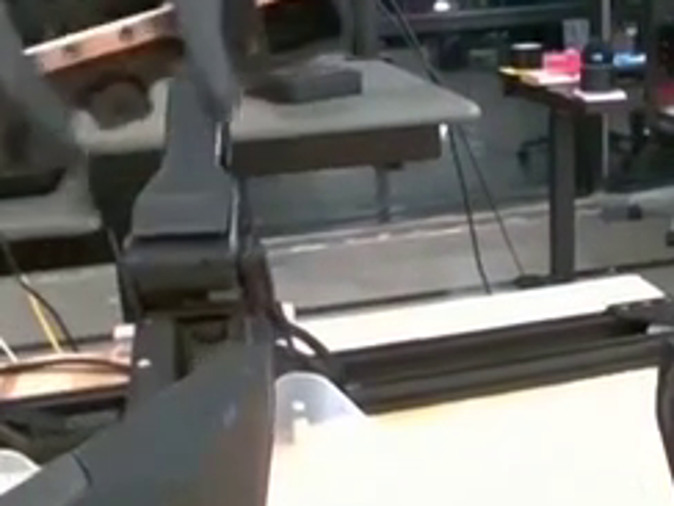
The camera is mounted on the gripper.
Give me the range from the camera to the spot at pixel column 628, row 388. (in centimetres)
Roughly 63.6 cm from the viewpoint.
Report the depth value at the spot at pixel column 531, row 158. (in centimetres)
It's about 369.1 cm away.
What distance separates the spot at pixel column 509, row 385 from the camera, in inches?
25.6 in from the camera.
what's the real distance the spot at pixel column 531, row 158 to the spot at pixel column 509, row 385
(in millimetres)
Around 3159 mm.
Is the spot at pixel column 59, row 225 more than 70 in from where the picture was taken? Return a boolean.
false
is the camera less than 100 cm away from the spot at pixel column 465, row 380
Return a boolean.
true
